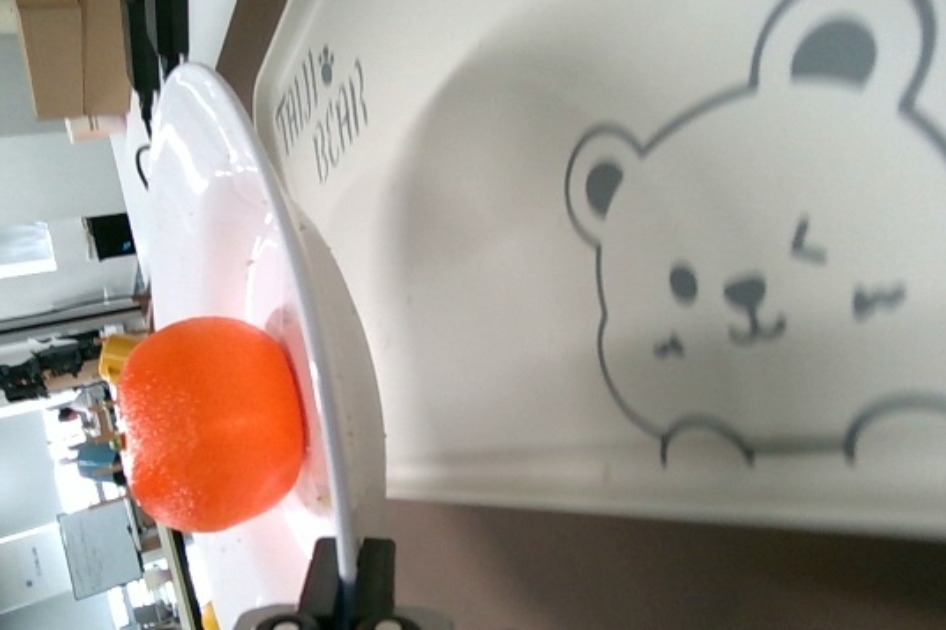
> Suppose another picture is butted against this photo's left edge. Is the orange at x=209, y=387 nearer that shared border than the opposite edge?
yes
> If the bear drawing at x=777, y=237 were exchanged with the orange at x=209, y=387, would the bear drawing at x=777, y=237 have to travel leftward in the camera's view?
yes
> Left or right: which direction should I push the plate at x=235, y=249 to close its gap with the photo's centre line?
right
